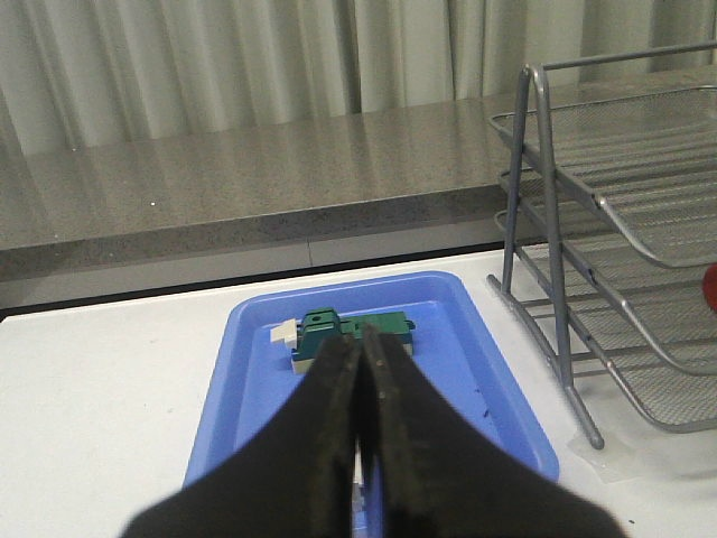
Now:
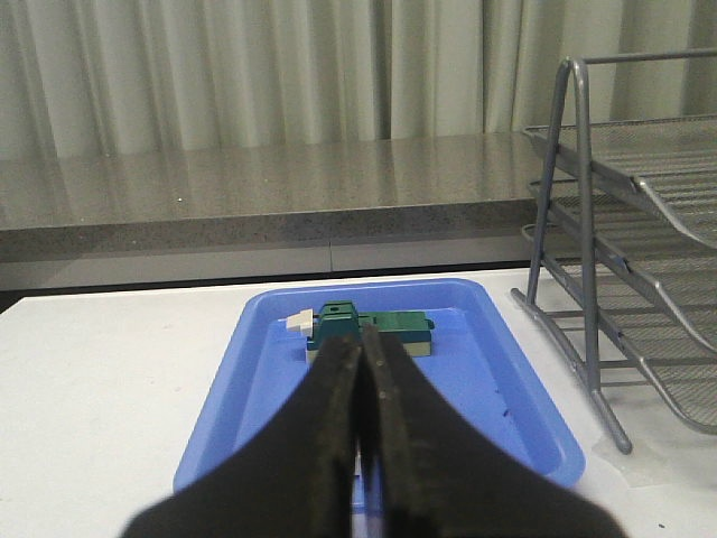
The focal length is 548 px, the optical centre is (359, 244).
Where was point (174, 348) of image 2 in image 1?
[162, 364]
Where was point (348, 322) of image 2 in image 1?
[331, 331]
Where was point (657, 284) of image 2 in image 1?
[623, 302]
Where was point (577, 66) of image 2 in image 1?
[536, 74]
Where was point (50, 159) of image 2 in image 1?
[16, 159]
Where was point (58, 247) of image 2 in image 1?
[35, 265]
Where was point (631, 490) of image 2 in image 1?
[603, 486]
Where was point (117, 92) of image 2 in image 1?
[76, 84]
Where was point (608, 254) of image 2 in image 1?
[574, 262]
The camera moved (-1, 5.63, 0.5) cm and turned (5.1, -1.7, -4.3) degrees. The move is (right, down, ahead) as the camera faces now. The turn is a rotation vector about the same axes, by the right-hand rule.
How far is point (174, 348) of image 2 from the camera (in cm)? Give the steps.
Same point in image 1: (162, 364)
Lens distortion: small
With the camera's turn undone = (162, 364) rotated by (-5.1, 1.7, 4.3) degrees = (166, 400)
Shift in y = 400 − 348 = 52 px
Pixels from centre = 400 − 244 = 156 px
Depth = (focal length × move down − pixels from centre × move ahead) / shift = (548 × 5.63 − 156 × 0.5) / 52 = (3085.24 − 78) / 52 = 3007.24 / 52 = 57.8 cm
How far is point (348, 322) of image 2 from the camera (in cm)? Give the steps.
Same point in image 1: (331, 331)
Lens distortion: small
With the camera's turn undone = (331, 331) rotated by (-5.1, 1.7, 4.3) degrees = (339, 380)
Shift in y = 380 − 322 = 58 px
Pixels from centre = 380 − 244 = 136 px
Depth = (focal length × move down − pixels from centre × move ahead) / shift = (548 × 5.63 − 136 × 0.5) / 58 = (3085.24 − 68) / 58 = 3017.24 / 58 = 52.0 cm
